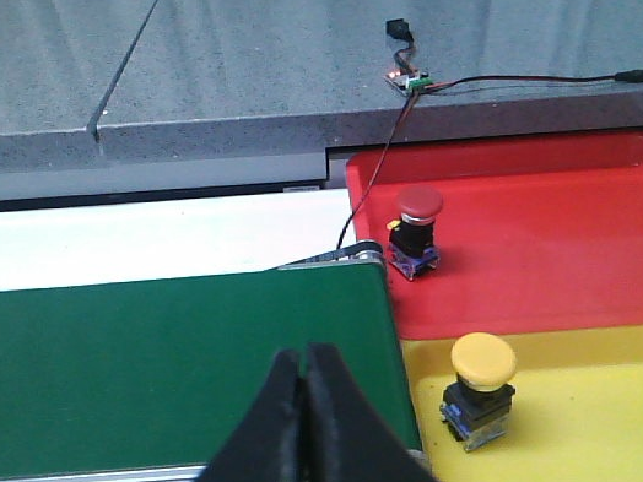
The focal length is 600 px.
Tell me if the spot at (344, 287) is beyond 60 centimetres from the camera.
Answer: no
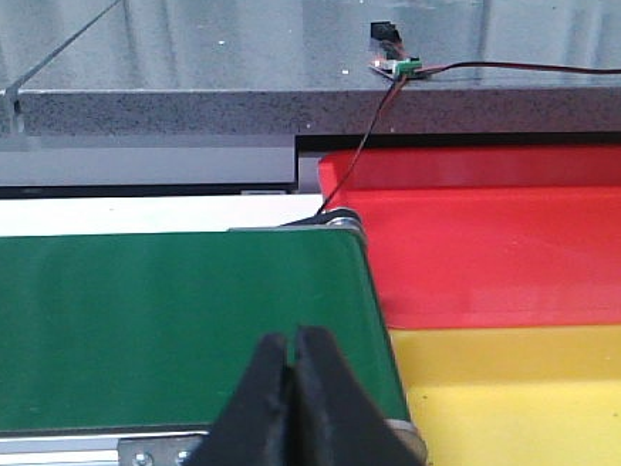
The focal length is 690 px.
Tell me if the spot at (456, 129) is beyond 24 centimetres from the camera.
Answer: yes
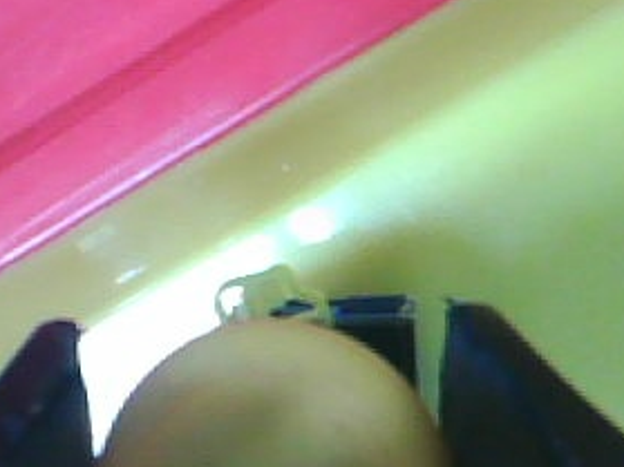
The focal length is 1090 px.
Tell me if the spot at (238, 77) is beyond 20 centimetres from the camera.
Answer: no
